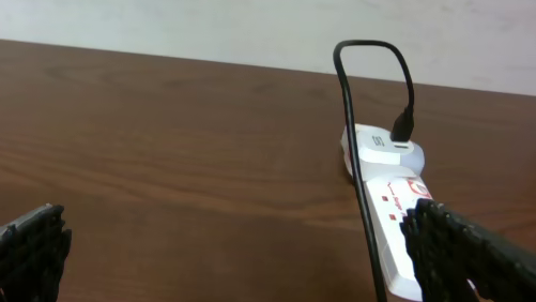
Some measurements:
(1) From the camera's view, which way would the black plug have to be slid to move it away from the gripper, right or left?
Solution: right
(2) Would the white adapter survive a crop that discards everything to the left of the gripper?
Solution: yes
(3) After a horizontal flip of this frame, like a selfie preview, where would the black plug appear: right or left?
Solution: left
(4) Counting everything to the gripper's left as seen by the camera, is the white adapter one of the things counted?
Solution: no
